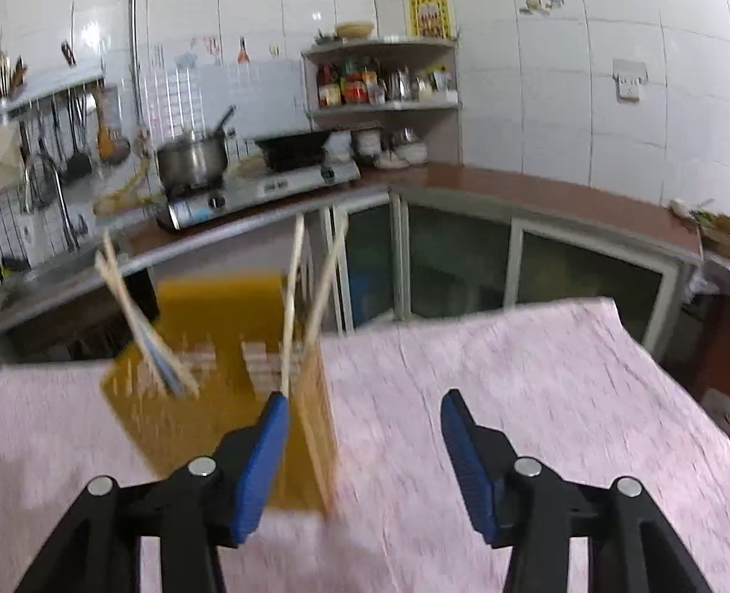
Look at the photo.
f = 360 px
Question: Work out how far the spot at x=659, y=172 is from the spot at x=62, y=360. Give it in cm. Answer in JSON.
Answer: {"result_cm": 240.4}

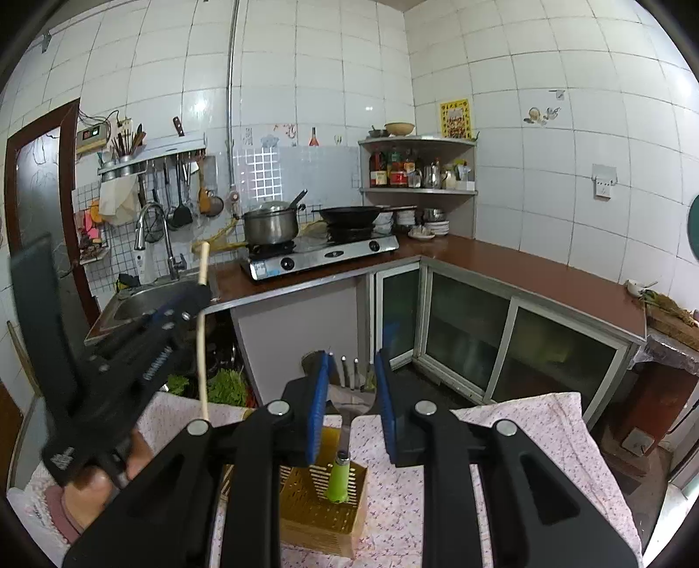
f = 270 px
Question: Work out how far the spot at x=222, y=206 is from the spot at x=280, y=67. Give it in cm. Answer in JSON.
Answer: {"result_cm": 90.1}

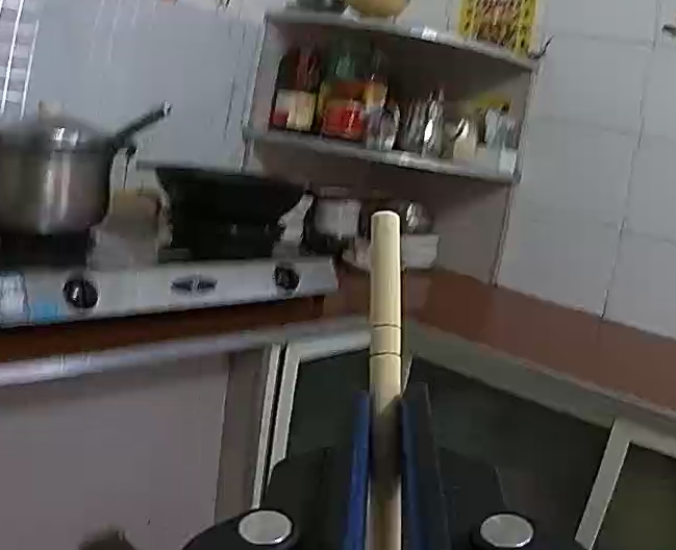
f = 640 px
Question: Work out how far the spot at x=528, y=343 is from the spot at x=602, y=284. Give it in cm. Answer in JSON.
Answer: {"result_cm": 46.4}

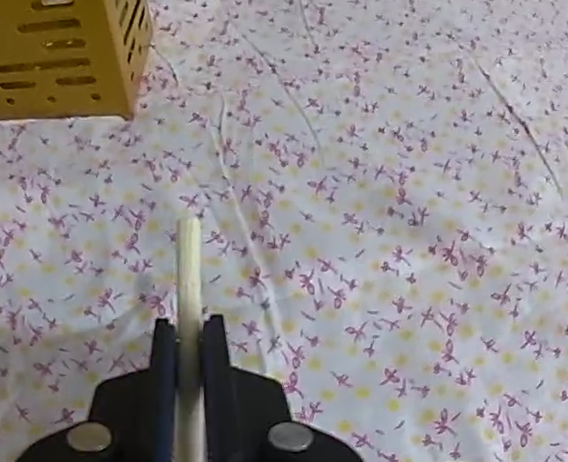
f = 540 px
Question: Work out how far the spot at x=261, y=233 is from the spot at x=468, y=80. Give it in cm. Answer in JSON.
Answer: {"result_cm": 13.9}

